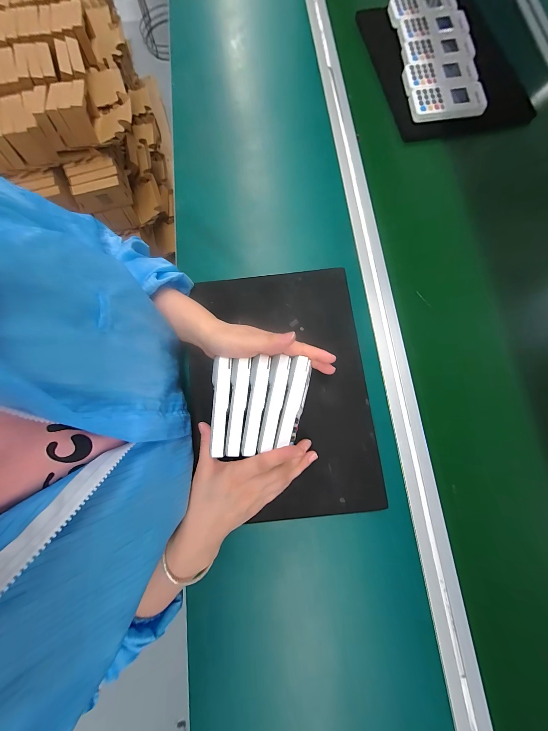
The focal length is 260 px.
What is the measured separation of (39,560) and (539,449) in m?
2.672

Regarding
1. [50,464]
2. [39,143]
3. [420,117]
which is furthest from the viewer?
[39,143]

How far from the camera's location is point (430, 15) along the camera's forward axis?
0.503 metres

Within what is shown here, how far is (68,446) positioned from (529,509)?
229.7cm

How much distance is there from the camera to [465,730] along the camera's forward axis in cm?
28.8

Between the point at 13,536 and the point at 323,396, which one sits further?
the point at 323,396

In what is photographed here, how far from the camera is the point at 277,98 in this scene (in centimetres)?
50.7

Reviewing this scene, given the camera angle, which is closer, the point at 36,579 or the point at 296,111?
the point at 36,579

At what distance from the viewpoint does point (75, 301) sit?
207mm

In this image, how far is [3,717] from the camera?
14.6cm

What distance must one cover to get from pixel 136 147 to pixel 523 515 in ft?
8.623

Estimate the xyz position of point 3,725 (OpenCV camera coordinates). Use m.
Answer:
(-0.154, 0.204, 0.146)

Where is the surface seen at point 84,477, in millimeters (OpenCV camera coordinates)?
(-137, 81, 187)

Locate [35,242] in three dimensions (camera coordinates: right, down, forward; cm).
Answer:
(-17.8, -9.1, 19.2)

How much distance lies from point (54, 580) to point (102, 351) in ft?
0.527

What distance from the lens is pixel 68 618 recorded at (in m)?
0.176

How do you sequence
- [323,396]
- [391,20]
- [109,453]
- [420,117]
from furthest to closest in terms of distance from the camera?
[391,20], [420,117], [323,396], [109,453]

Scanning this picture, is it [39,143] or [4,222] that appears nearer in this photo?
[4,222]

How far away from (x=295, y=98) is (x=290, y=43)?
133mm

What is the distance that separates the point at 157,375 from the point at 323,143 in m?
0.545

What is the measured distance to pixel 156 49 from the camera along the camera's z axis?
5.028 feet

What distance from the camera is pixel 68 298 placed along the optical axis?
0.665ft

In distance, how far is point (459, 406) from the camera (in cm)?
217.3
